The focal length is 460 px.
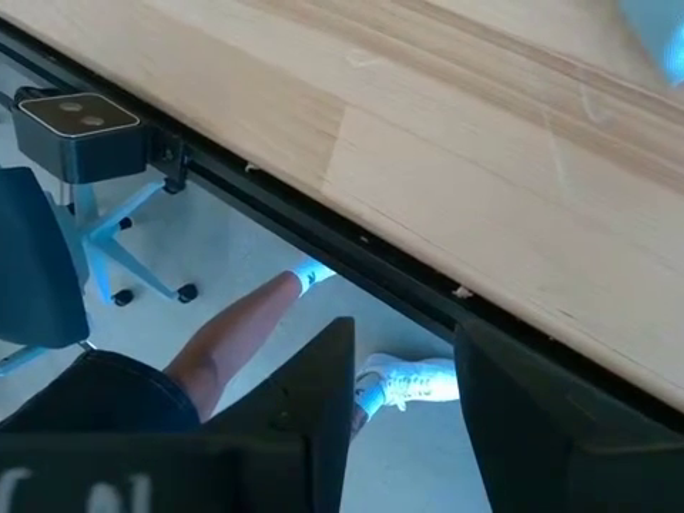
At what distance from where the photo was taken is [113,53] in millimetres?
271

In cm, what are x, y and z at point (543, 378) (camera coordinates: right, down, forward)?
(3.2, 1.9, 7.2)

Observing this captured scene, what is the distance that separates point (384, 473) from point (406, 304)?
127.9cm

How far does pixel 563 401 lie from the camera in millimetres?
64

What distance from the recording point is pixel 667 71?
138 mm

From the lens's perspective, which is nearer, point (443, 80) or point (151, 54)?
point (443, 80)

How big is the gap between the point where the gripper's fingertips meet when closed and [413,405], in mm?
1158

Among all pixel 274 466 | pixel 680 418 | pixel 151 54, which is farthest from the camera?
pixel 151 54

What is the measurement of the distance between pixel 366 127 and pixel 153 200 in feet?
5.165

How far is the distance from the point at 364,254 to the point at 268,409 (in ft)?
0.525

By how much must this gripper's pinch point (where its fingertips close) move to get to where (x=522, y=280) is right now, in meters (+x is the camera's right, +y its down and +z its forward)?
(0.058, -0.009, 0.077)

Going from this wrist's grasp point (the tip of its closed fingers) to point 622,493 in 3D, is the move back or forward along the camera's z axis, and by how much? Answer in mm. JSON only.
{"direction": "back", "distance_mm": 60}

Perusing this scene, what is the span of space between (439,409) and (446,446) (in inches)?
4.35

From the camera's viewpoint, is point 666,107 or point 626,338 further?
point 626,338

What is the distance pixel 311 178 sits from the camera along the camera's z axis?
226 millimetres

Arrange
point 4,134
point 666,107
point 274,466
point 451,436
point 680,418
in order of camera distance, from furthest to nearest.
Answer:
point 4,134, point 451,436, point 680,418, point 666,107, point 274,466

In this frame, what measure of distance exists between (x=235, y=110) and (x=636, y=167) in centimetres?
18.1

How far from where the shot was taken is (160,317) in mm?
1851

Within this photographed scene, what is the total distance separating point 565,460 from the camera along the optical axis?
59 millimetres

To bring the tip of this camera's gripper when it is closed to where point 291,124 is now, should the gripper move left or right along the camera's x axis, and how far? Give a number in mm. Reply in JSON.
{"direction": "left", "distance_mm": 40}

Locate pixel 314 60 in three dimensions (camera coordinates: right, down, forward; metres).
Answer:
(-0.012, -0.086, 0.204)

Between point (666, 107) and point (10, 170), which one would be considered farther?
point (10, 170)

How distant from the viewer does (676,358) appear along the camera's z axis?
16.4 cm

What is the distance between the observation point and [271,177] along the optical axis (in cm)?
24.0

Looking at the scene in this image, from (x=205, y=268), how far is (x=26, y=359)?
603mm

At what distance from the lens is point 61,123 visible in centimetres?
23.2

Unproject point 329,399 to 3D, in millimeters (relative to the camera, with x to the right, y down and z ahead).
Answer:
(-2, 22, 72)
